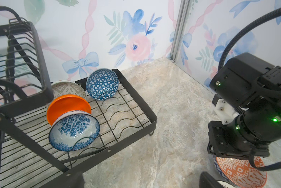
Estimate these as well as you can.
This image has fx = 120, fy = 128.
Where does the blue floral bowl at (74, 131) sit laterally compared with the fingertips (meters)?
left 0.195

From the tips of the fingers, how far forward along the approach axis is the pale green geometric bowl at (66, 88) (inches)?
11.2

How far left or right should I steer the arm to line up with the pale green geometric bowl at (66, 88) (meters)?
left 0.221

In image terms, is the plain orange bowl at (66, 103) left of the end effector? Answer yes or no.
Yes.

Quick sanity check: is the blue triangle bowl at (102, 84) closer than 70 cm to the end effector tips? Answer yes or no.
Yes.

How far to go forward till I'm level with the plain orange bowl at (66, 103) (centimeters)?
24.4

